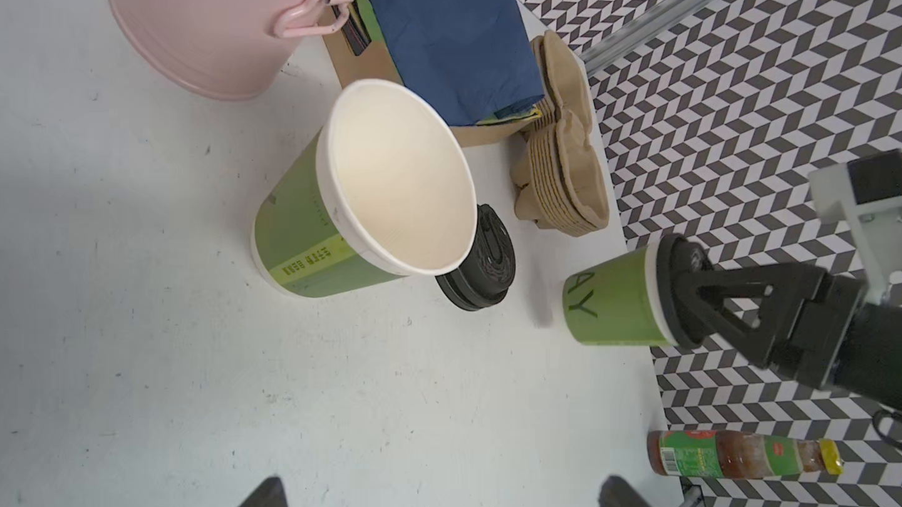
Estimate how far from the lens the lidded green cup near (609, 300) is. A rough figure will do. Tell me briefly. Answer: About 38 cm.
The lidded green cup near (609, 300) sideways from the fingers: how far? A rough figure will do. Reply in plain English. Answer: 16 cm to the right to line up with the lidded green cup near (609, 300).
